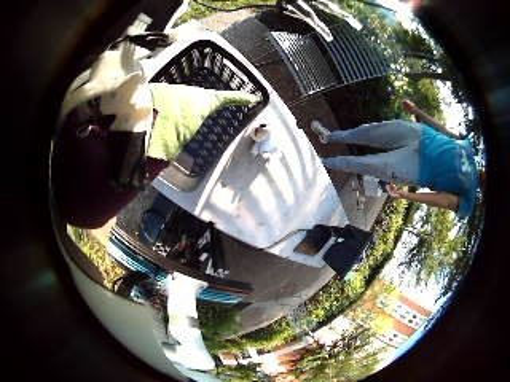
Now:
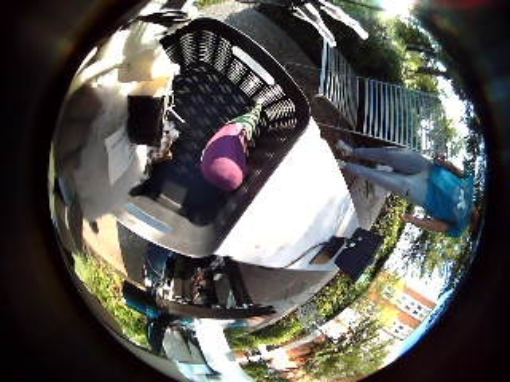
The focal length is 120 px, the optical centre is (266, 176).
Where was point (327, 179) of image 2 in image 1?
[304, 162]
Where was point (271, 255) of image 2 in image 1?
[252, 229]
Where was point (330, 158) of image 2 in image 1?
[306, 143]
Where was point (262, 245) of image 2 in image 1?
[241, 216]
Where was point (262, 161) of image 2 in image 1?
[237, 130]
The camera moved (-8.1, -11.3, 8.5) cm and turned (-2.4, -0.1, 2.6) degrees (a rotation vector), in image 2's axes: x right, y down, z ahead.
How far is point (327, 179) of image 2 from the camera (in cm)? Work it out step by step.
In image 1: (304, 162)
Lens distortion: small
Corrected for the turn = (304, 162) rotated by (2.4, 0.1, -2.6) degrees = (304, 155)
Disparity in y = 155 - 179 = -24 px
Pixels from centre = 155 - 176 = -21 px
Depth = (focal length * move down - pixels from centre * move ahead) / disparity = (120 * (-11.3) - (-21) * 8.5) / (-24) = (-1356 - (-178.5)) / (-24) = -1177.5 / (-24) = 49.1 cm
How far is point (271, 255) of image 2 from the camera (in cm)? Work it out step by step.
In image 1: (252, 229)
Lens distortion: too large to triangulate
Depth ≈ 47.5 cm
